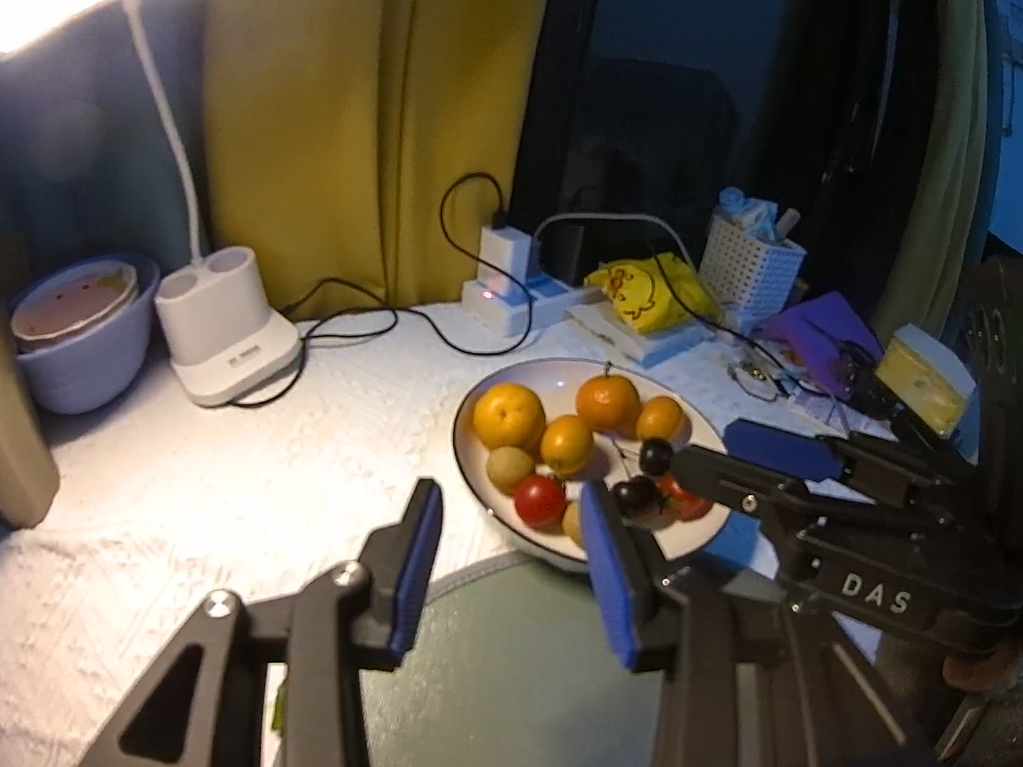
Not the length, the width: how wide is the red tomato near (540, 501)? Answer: Close to 2.6 centimeters.
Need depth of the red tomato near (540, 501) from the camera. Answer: The red tomato near (540, 501) sits about 21.7 centimeters away.
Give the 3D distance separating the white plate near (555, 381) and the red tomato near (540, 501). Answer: approx 12.1 centimeters
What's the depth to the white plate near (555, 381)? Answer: Approximately 32.0 centimeters.
